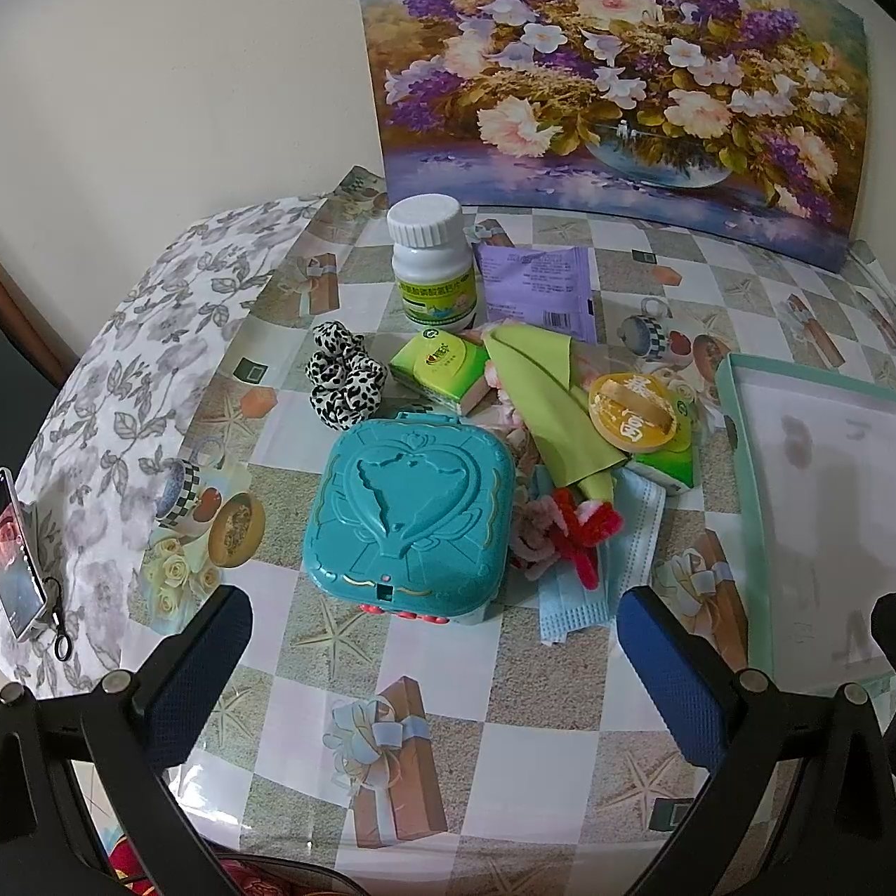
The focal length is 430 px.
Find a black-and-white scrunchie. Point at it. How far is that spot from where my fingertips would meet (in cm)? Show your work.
Where the fingertips would meet: at (431, 578), depth ≈ 13.1 cm
Black-and-white scrunchie: at (340, 379), depth ≈ 29.0 cm
Ahead = object depth - fingertip depth = 29.0 - 13.1 = 15.9 cm
Right of the fingertips ≈ -6.3 cm
Down from the fingertips ≈ -9.5 cm
Distance = sqrt(ahead^2 + right^2 + down^2) = sqrt(15.9^2 + (-6.3)^2 + (-9.5)^2) = 19.6 cm
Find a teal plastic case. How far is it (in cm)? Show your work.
Location: (409, 510)
Edge pixels: (314, 497), (510, 528)
Apparent size = sqrt((510 - 314)^2 + (528 - 497)^2) = 198 px
Real size ≈ 8.2 cm
Depth = focal length * real size / apparent size = 430 * 8.2 / 198 = 17.8 cm
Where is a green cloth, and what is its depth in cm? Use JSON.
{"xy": [550, 404], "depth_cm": 22.2}
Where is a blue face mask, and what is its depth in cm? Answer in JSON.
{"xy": [602, 558], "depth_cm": 20.5}
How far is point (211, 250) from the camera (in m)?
0.487
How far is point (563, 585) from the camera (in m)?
0.202
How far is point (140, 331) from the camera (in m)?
0.422
